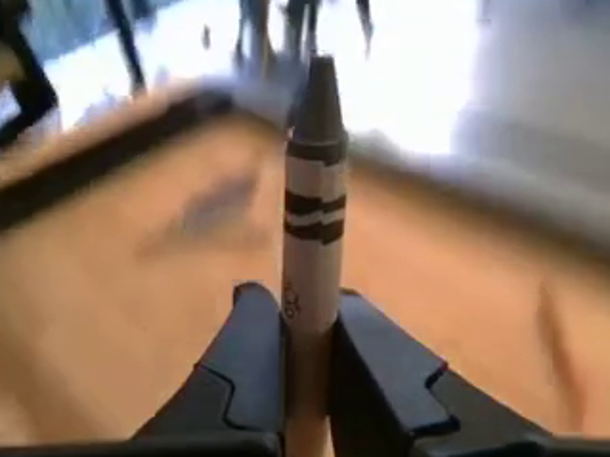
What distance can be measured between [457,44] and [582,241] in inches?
104.57

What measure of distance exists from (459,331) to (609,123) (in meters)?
2.07

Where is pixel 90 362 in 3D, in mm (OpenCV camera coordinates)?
(-157, 98, 445)

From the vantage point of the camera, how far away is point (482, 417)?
2.58 inches

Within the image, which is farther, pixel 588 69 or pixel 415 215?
pixel 588 69

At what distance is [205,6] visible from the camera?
11.401ft

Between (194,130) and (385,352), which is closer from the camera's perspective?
(385,352)

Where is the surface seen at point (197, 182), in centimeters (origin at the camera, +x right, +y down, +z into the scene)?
(-10.9, -4.7, 62.2)

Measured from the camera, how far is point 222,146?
67.3 centimetres

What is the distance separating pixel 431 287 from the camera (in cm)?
45.5

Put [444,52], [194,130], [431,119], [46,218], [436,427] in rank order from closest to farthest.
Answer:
[436,427] → [46,218] → [194,130] → [431,119] → [444,52]

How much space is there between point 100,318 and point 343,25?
10.255ft

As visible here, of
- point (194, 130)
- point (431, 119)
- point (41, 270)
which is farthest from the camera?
point (431, 119)

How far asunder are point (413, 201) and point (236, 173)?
0.19 meters

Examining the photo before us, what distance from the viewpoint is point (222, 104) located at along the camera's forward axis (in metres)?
0.73

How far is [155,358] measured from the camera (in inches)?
17.28

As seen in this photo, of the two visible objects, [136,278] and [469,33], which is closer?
[136,278]

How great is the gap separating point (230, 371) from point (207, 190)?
543 millimetres

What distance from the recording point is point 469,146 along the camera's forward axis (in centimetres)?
224.5

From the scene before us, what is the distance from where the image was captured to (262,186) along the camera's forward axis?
597 millimetres

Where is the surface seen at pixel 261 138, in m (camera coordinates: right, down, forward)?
(-0.049, -0.098, 0.674)

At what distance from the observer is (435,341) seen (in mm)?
416

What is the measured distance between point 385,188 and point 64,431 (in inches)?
12.92
